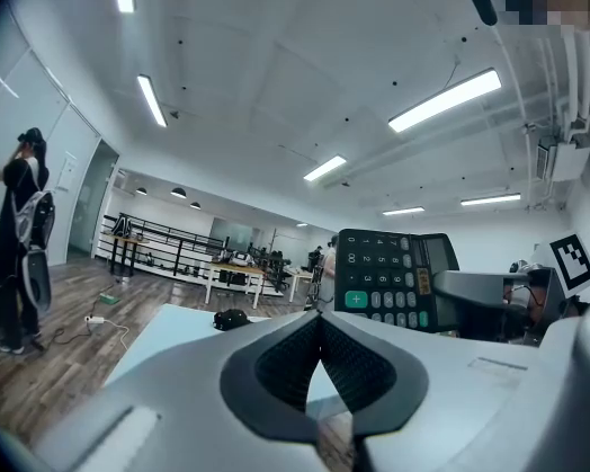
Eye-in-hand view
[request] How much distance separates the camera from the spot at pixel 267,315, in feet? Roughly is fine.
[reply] 10 ft
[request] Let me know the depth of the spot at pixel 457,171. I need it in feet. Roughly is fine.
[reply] 8 ft
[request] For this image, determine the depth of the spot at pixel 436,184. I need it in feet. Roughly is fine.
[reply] 10 ft
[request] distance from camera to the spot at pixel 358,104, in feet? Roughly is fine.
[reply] 7 ft
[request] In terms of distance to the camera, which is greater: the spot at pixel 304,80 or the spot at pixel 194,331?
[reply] the spot at pixel 304,80
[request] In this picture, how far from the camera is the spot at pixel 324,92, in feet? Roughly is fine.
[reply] 7 ft
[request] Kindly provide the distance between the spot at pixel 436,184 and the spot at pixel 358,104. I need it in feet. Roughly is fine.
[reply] 9 ft
